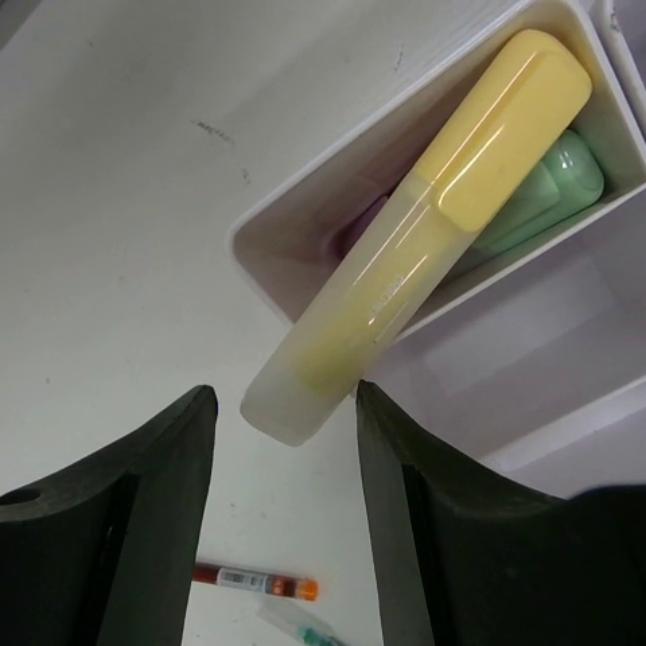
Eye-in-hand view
To bring the tool in line with the yellow highlighter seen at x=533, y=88, nudge it right.
Distance from the claw tips to the red pen is estimated at 21 centimetres.
From the viewpoint of this photo, the yellow highlighter is 12 centimetres away.
